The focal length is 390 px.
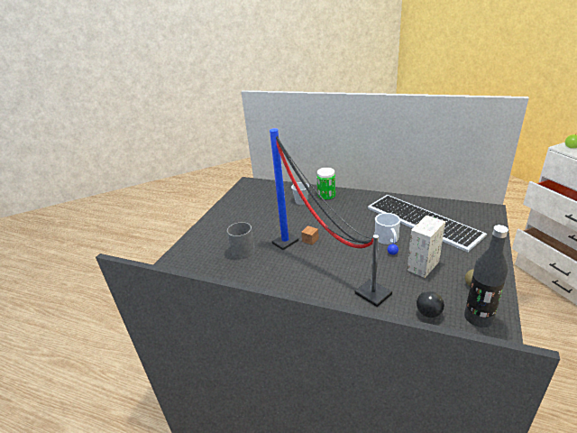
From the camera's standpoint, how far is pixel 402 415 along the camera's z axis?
1.05 m

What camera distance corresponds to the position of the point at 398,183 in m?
1.84

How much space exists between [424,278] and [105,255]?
99.8cm

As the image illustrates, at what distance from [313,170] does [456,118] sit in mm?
691

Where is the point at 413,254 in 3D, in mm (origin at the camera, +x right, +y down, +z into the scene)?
(396, 122, 1247)

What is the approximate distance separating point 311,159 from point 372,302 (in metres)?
0.95

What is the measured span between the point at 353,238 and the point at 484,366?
468mm

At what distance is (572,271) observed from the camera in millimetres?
2075

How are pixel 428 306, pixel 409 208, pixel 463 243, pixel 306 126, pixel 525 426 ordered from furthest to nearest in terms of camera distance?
pixel 306 126, pixel 409 208, pixel 463 243, pixel 428 306, pixel 525 426

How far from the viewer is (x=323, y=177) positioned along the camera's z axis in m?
1.67

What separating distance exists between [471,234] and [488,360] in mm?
647

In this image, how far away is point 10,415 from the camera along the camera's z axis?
1918 millimetres

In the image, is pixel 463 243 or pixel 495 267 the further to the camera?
pixel 463 243

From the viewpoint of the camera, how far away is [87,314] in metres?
2.47

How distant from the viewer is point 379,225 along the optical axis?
1401mm

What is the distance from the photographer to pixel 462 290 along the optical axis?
3.938 feet

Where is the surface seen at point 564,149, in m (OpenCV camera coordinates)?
(1.456, -0.354, 2.072)

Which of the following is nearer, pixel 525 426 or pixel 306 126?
pixel 525 426

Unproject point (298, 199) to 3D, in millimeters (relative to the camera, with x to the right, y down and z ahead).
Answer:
(45, -72, 1692)

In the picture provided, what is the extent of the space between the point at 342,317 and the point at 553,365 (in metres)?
0.43

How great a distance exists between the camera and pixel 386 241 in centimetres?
141.6

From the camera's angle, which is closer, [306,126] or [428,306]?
[428,306]

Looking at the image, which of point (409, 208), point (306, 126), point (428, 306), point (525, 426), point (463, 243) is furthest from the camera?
point (306, 126)
